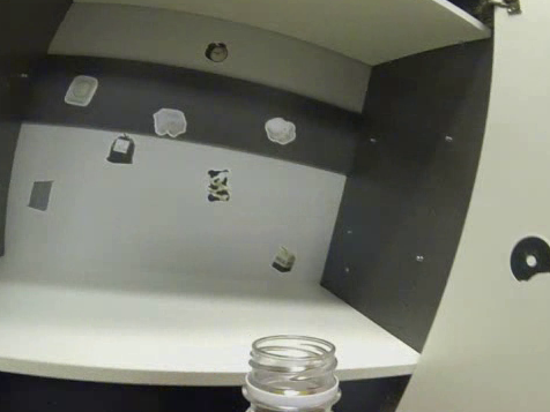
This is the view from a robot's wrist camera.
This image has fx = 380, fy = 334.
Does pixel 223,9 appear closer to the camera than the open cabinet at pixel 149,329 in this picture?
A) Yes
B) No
B
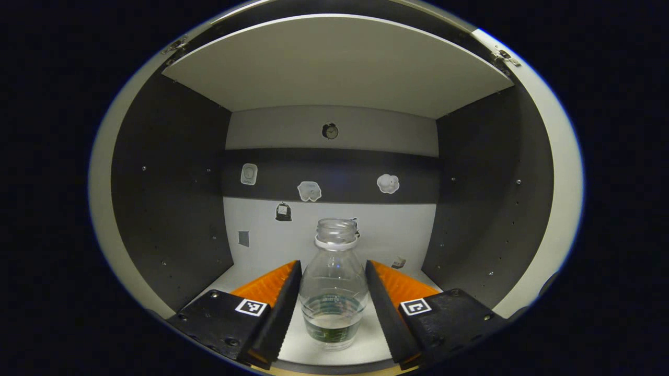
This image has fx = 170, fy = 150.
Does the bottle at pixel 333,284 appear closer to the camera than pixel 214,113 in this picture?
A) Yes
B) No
A
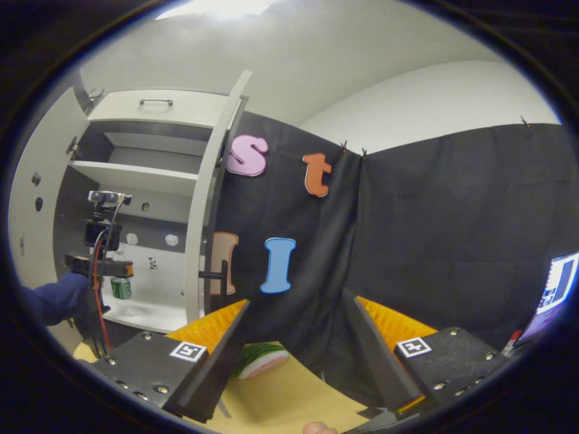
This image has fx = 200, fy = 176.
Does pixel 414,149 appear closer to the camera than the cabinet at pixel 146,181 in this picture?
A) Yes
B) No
B
